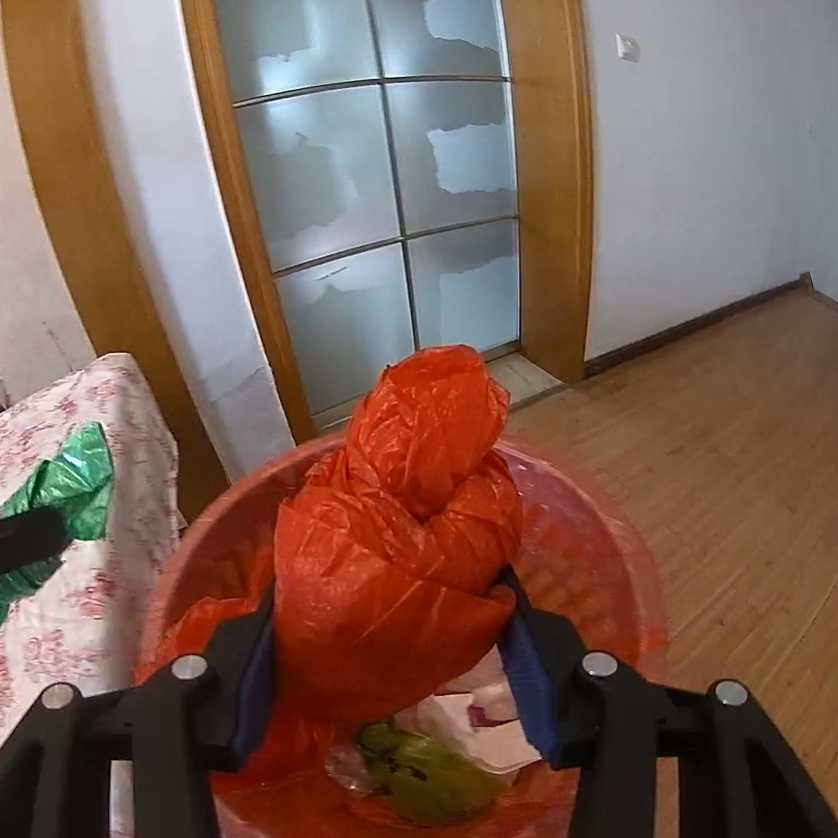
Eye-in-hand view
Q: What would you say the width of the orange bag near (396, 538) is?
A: Around 5.7cm, I'd say.
